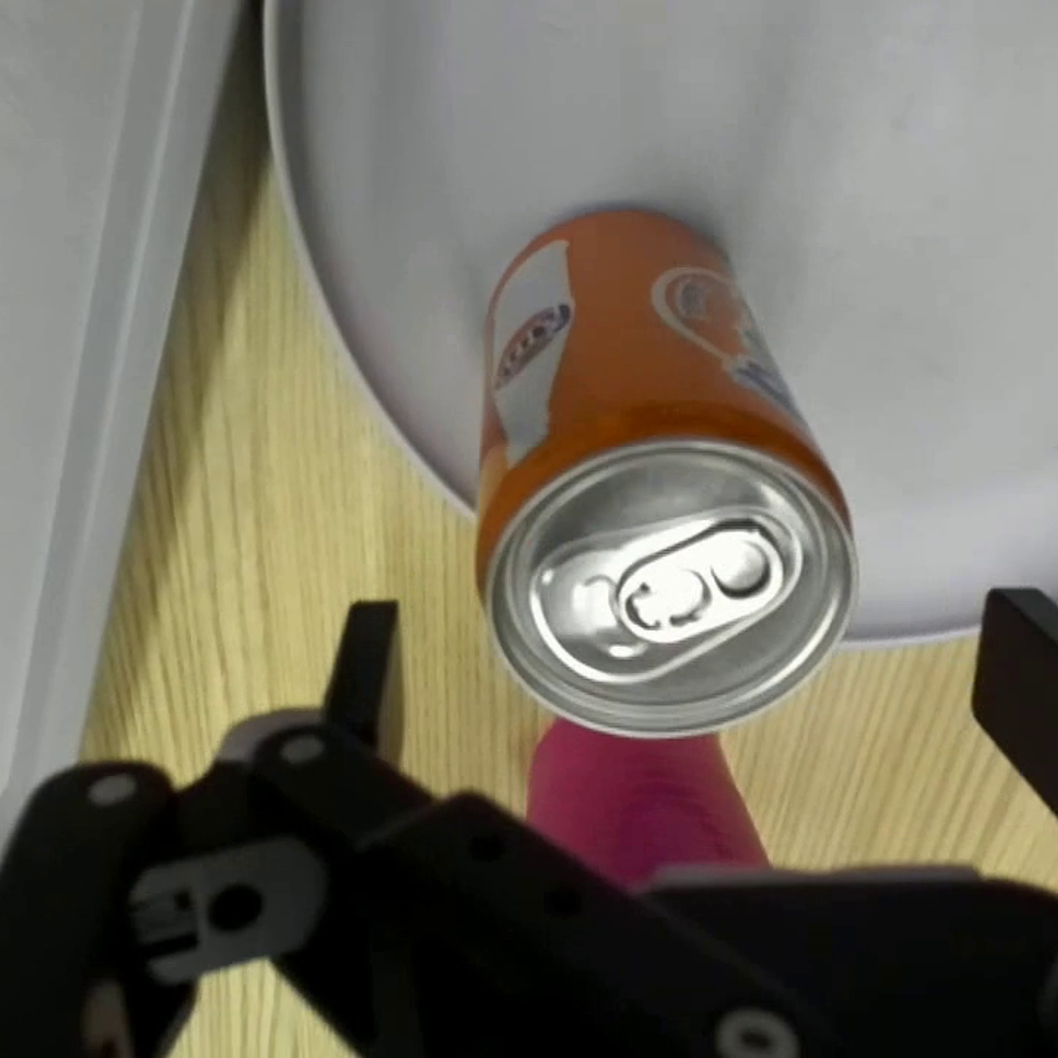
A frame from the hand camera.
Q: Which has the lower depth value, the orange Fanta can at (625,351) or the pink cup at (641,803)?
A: The orange Fanta can is the nearer one.
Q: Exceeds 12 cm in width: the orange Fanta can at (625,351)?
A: no
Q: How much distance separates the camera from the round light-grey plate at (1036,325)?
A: It's about 24 cm away.
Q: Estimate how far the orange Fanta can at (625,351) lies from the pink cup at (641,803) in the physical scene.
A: Approximately 14 cm.
